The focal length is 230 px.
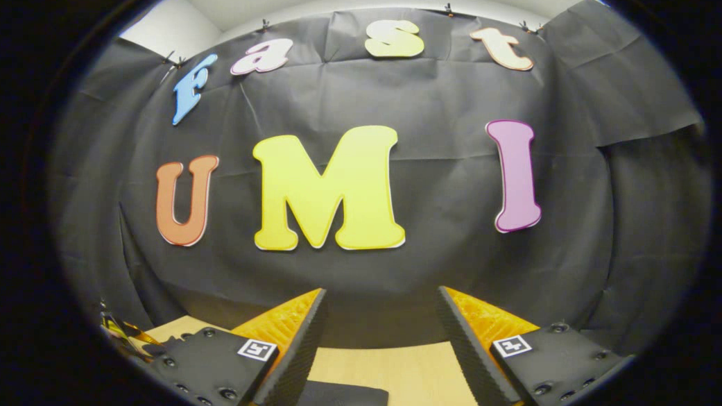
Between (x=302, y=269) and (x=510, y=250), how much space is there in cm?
43.9

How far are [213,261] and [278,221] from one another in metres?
0.221

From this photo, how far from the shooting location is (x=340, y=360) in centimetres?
39.4

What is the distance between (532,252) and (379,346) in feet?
1.441

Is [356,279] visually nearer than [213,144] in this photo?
Yes

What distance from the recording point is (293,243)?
41.2cm

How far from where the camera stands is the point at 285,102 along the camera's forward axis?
1.490 feet

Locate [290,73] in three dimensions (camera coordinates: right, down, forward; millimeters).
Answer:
(-196, -384, 473)

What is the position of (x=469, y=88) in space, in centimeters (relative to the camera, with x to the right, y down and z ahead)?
(26.7, -33.0, 44.1)

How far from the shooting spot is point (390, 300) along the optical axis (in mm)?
400

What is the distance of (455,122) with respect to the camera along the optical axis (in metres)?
0.428

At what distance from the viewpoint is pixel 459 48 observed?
465 mm

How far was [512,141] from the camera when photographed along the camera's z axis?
39.8 cm

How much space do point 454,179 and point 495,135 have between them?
6.37 inches

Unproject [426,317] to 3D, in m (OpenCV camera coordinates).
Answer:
(0.135, 0.282, 0.405)

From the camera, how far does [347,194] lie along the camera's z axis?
0.414 metres

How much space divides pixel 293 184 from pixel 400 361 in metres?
0.500

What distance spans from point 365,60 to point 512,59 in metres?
0.458

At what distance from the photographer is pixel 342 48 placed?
0.485 m
